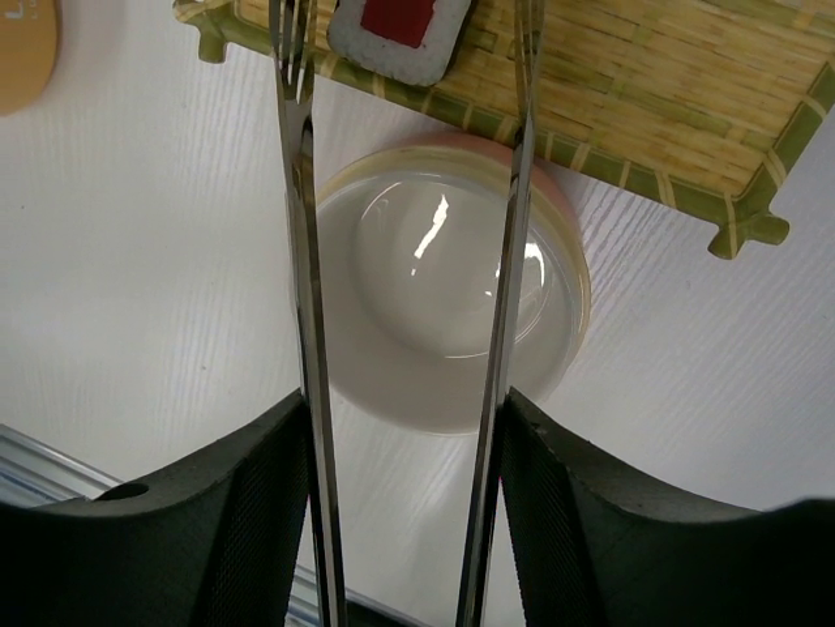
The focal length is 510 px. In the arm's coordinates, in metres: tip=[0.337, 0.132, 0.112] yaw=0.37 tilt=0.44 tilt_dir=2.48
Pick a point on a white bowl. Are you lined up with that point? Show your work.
White bowl: at (412, 216)
Going straight down, the gripper lands at: (454, 270)
Error right in the picture ≈ -0.018 m
Error up in the picture ≈ 0.023 m
Picture right, in the arm's axes = (cos(yaw), sin(yaw)) = (cos(0.37), sin(0.37)) = (0.932, 0.362)
Picture up, in the arm's axes = (-sin(yaw), cos(yaw)) = (-0.362, 0.932)
Move = error right · picture right + error up · picture up = -0.018 · (0.932, 0.362) + 0.023 · (-0.362, 0.932) = (-0.025, 0.015) m
New position = tip + move = (0.337, 0.132) + (-0.025, 0.015) = (0.312, 0.147) m
Length of the move = √((-0.025)² + 0.015²) = 0.029 m
Lined up (within 0.02 m)? 0.029 ≥ 0.02, so no
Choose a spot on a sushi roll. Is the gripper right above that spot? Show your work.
Sushi roll: at (405, 39)
Going straight down, the gripper lands at: (454, 270)
Error right in the picture ≈ -0.016 m
Error up in the picture ≈ 0.089 m
Picture right, in the arm's axes = (cos(yaw), sin(yaw)) = (cos(0.37), sin(0.37)) = (0.932, 0.362)
Picture up, in the arm's axes = (-sin(yaw), cos(yaw)) = (-0.362, 0.932)
Move = error right · picture right + error up · picture up = -0.016 · (0.932, 0.362) + 0.089 · (-0.362, 0.932) = (-0.047, 0.077) m
New position = tip + move = (0.337, 0.132) + (-0.047, 0.077) = (0.290, 0.209) m
Length of the move = √((-0.047)² + 0.077²) = 0.090 m
Lined up (within 0.02 m)? 0.090 ≥ 0.02, so no
